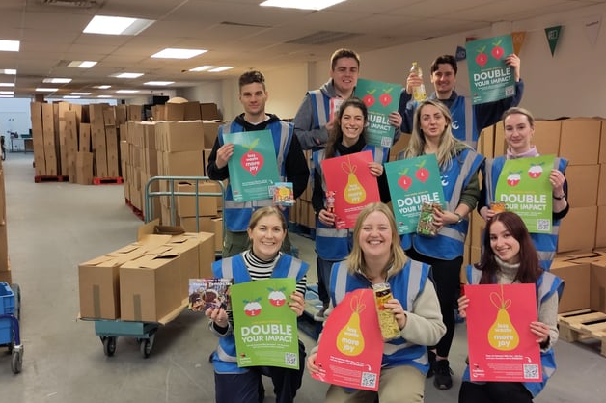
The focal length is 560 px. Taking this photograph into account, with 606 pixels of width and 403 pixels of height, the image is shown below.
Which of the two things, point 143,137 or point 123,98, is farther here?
point 123,98

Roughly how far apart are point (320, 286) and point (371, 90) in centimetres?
122

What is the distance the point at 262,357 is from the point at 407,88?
1.79 m

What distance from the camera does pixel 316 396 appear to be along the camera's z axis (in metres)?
2.89

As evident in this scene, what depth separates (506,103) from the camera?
321 centimetres

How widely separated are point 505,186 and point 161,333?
2.47 m

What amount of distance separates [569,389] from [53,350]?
3.08 meters

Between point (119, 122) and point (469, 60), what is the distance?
38.6ft

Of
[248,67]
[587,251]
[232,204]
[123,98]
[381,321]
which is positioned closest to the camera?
[381,321]

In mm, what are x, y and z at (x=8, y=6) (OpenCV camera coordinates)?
(-2776, -1839, 5367)

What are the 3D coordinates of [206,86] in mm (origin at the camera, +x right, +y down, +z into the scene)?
(-2727, -3274, 16049)

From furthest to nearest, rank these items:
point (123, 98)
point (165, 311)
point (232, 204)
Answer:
point (123, 98) > point (165, 311) > point (232, 204)

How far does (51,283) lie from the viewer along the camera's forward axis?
4.99 metres

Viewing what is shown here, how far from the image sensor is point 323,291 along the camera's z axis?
134 inches

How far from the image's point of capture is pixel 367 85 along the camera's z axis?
2.96m

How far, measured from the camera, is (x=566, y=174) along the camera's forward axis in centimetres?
419

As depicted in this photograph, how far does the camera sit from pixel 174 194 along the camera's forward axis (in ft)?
15.0

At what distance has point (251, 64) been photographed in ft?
36.0

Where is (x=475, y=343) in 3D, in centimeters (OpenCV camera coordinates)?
(71, 59, 229)

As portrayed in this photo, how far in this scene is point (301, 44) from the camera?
8.07m

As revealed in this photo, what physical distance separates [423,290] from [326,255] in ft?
2.27

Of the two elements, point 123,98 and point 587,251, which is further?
point 123,98

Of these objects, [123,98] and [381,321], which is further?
[123,98]
